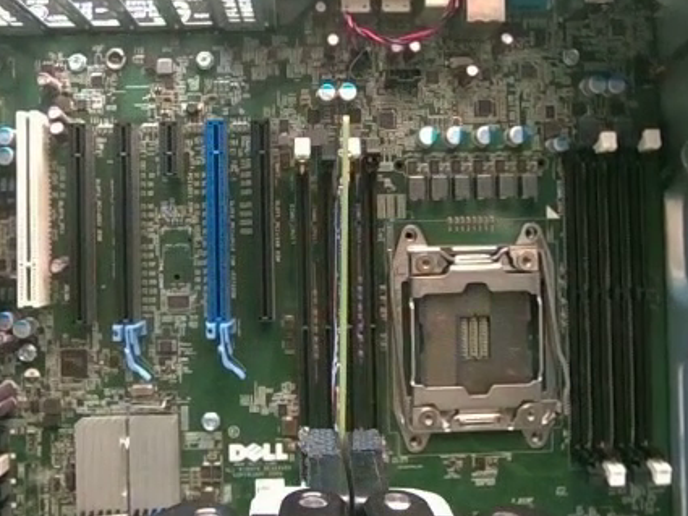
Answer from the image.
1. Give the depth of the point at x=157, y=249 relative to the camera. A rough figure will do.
Approximately 11 in.
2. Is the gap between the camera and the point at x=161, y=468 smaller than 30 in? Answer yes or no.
Yes.
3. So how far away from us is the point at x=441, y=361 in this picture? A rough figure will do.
Approximately 12 in.
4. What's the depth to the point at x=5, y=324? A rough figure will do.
Approximately 11 in.
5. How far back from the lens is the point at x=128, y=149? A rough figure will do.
Approximately 11 in.
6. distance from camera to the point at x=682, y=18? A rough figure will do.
Approximately 11 in.
